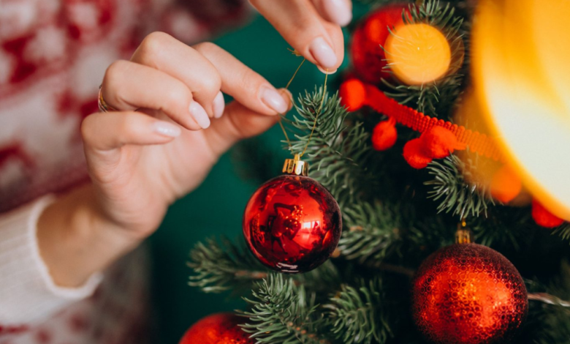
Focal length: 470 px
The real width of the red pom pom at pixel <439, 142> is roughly 1.8 centimeters.
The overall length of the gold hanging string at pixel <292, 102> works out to 4.6 centimeters.
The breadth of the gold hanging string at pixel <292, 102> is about 2.0 centimeters.
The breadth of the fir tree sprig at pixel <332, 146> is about 3.4 centimeters.
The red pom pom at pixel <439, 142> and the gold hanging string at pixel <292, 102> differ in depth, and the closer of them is the red pom pom.
